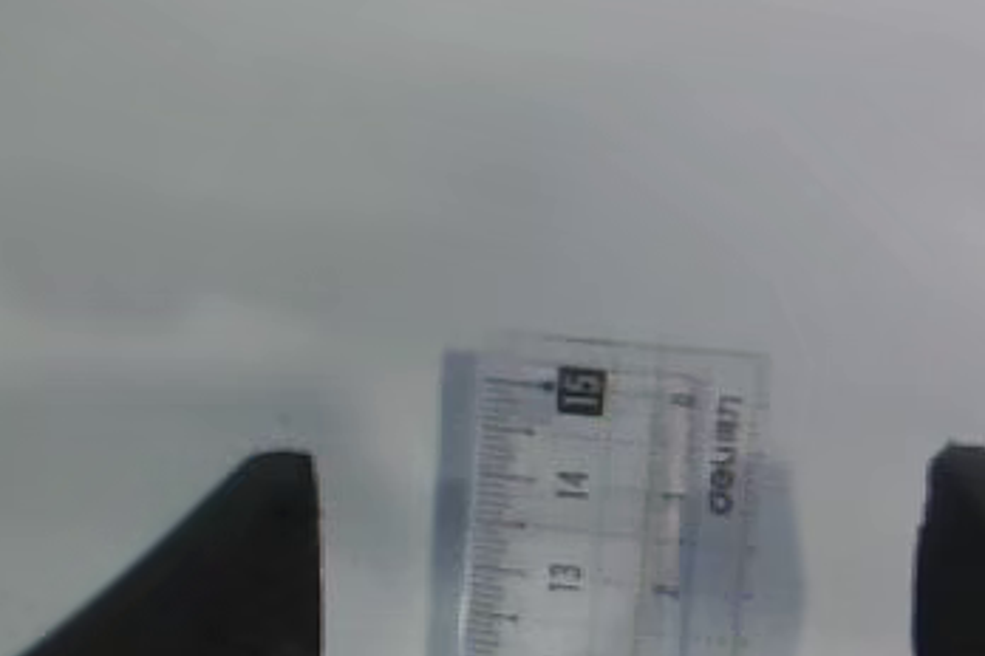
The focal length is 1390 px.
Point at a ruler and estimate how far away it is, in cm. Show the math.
Pixel: (604, 456)
Endpoints: (457, 621), (742, 631)
Size in pixels = √((742 − 457)² + (631 − 621)²) = 285 px
Actual size ≈ 3.3 cm
Distance = focal length × actual size / size in pixels = 1390 × 3.3 / 285 = 16.1 cm
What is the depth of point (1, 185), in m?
0.175
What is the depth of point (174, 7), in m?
0.172
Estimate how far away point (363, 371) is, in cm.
16.7
